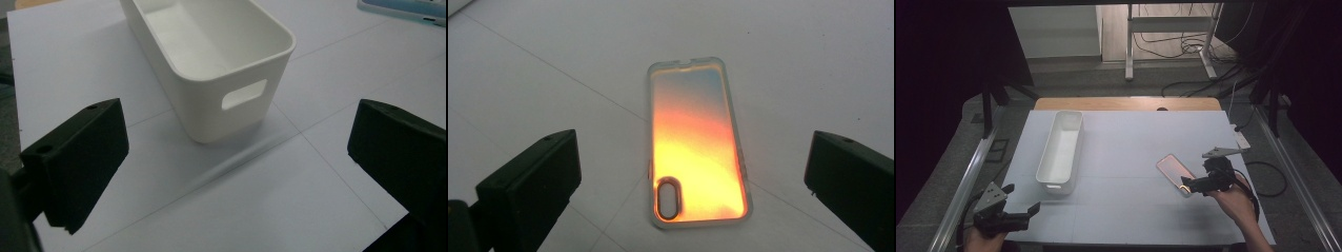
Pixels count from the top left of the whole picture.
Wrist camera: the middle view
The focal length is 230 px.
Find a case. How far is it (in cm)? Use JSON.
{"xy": [690, 189], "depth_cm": 17.9}
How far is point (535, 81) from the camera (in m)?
0.236
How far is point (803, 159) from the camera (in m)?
0.182
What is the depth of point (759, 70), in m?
0.222
